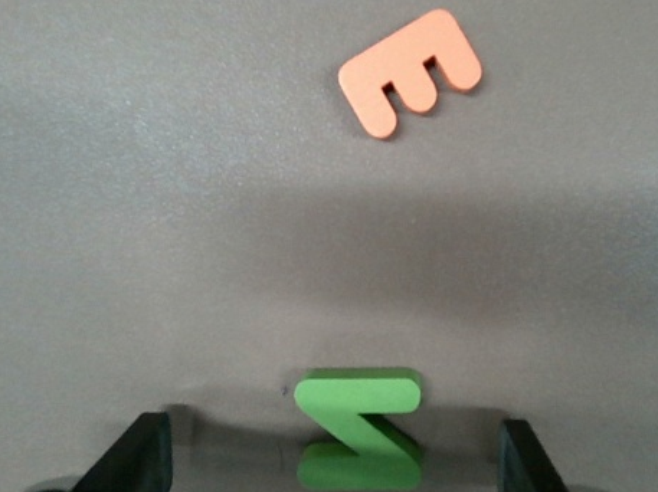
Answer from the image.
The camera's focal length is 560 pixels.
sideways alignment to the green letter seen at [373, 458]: Right by 1 cm
